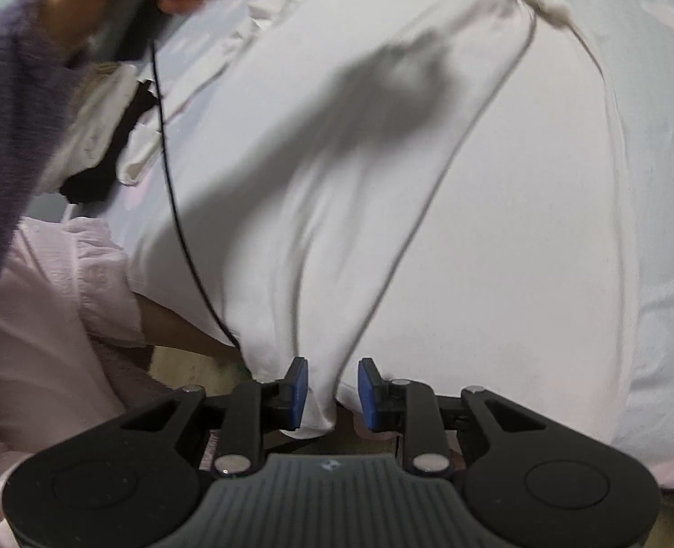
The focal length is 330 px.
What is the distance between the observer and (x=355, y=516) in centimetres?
4.2

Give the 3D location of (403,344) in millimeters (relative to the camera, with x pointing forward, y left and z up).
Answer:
(185, -37, -39)

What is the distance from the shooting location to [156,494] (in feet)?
0.135

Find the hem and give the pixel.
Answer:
(316,411)

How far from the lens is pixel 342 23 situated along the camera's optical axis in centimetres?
34.1

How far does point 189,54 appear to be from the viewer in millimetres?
615

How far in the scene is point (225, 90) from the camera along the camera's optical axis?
40.9 centimetres

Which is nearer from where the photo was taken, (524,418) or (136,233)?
(524,418)

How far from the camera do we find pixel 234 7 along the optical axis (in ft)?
2.083

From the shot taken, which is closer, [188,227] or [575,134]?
[575,134]

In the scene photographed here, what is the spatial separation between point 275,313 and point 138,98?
55.8 centimetres

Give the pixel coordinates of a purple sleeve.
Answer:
(4, 116)

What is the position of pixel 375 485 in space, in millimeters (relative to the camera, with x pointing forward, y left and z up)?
(49, -7, -35)

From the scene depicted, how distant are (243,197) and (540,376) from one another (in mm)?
267

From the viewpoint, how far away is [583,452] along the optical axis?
0.157 ft

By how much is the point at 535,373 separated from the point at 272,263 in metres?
0.189

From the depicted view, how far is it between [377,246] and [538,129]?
14.0cm

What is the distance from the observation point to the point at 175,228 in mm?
335

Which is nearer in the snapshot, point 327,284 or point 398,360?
point 398,360
